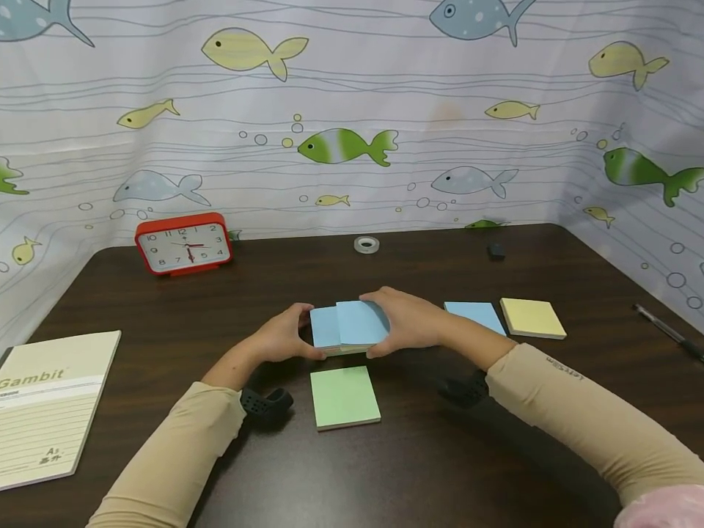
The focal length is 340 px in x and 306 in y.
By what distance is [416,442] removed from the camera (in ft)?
1.28

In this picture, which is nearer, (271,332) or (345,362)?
(271,332)

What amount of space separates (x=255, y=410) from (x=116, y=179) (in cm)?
46.9

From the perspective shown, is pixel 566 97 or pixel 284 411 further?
pixel 566 97

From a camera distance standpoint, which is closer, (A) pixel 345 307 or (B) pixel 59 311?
(A) pixel 345 307

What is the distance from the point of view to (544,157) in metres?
0.69

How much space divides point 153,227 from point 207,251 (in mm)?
99

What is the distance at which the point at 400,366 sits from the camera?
1.518 ft

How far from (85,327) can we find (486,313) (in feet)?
2.02

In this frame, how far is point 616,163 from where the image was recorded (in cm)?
63.5

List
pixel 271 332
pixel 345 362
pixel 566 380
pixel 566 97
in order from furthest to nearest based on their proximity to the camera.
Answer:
pixel 566 97 > pixel 345 362 > pixel 271 332 > pixel 566 380

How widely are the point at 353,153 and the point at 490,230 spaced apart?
15.35 inches

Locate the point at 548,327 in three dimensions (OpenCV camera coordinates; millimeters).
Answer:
(295, 105, 525)

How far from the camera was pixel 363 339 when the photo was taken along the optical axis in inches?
16.39

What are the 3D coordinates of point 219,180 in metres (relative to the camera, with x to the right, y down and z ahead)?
(-0.234, -0.162, 0.589)

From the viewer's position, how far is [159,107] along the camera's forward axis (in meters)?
0.49

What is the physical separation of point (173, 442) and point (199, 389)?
56mm

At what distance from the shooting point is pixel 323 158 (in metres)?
0.59

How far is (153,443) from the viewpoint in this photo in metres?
0.31

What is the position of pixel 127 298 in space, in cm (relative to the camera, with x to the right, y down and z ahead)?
(-37.9, 6.5, 55.7)

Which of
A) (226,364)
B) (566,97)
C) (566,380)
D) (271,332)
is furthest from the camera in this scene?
(566,97)

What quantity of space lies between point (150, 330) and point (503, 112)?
69.3 centimetres

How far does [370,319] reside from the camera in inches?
17.37
